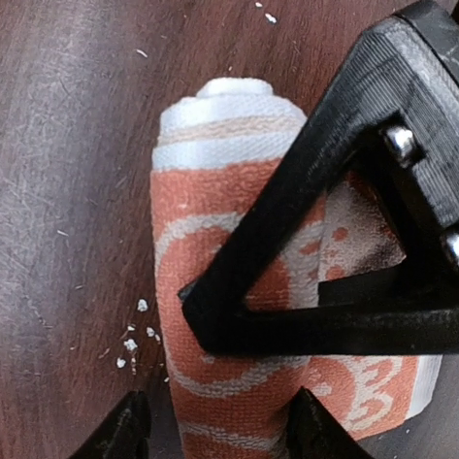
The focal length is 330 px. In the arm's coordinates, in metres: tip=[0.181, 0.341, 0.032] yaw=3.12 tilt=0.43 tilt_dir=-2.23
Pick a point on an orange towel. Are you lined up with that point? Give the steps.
Orange towel: pixel (225, 136)
Going straight down, the gripper lands at: (217, 407)
Error right in the picture ≈ -0.001 m
Error up in the picture ≈ 0.078 m
Picture right, in the arm's axes = (cos(yaw), sin(yaw)) = (cos(3.12), sin(3.12)) = (-1.000, 0.022)
Picture up, in the arm's axes = (-sin(yaw), cos(yaw)) = (-0.022, -1.000)
Move = error right * picture right + error up * picture up = -0.001 * (-1.000, 0.022) + 0.078 * (-0.022, -1.000) = (-0.001, -0.078) m
New position = tip + move = (0.181, 0.341) + (-0.001, -0.078) = (0.180, 0.263) m
Distance to move = sqrt((-0.001)^2 + (-0.078)^2) = 0.078 m
Lined up (within 0.02 m)? 0.078 >= 0.02, so no
